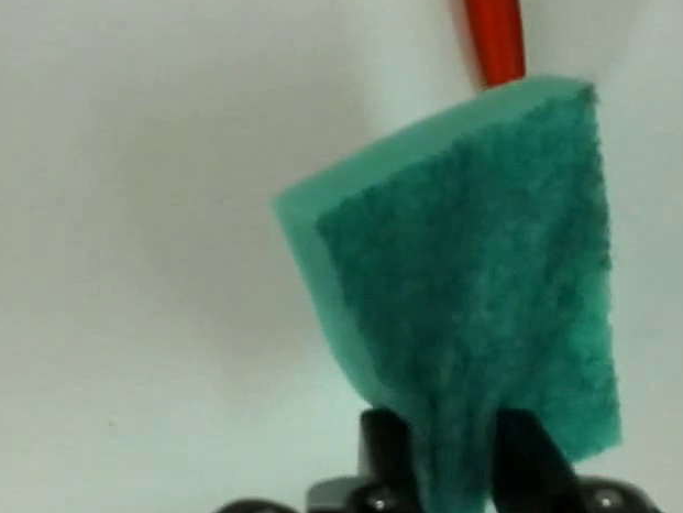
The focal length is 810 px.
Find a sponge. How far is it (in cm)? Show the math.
Pixel: (471, 253)
Edges: (346, 376), (611, 256)
Apparent size = √((611 − 346)² + (376 − 256)²) = 291 px
Real size ≈ 5.7 cm
Distance = focal length × real size ÷ apparent size = 810 × 5.7 ÷ 291 = 15.9 cm
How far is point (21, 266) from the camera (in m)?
0.199
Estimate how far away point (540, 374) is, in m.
0.164
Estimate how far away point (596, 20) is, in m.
0.222
